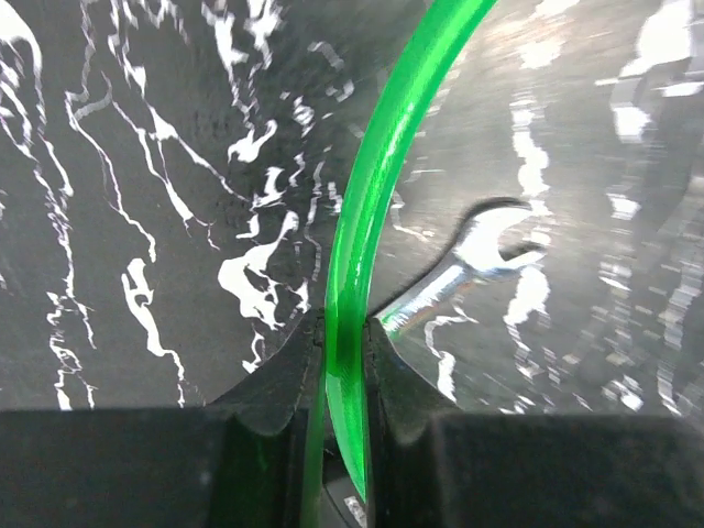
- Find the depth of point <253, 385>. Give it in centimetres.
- 9.0 centimetres
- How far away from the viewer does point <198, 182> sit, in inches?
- 7.7 inches
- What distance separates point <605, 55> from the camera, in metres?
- 0.172 metres
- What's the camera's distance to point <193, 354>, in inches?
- 9.1 inches
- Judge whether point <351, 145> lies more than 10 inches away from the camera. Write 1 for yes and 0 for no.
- 0
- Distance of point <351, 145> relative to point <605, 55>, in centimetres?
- 9.8 centimetres
